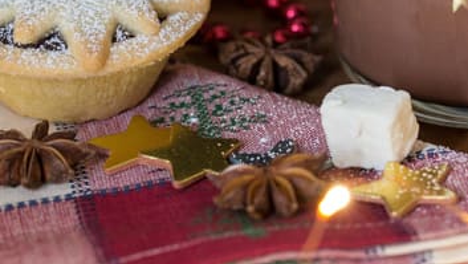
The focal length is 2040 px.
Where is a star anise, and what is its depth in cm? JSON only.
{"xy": [272, 186], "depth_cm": 52.1}
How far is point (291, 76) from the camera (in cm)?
59.3
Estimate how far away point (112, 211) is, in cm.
52.9
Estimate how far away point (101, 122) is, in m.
0.568
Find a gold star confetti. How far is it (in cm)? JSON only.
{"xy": [407, 189], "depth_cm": 52.5}
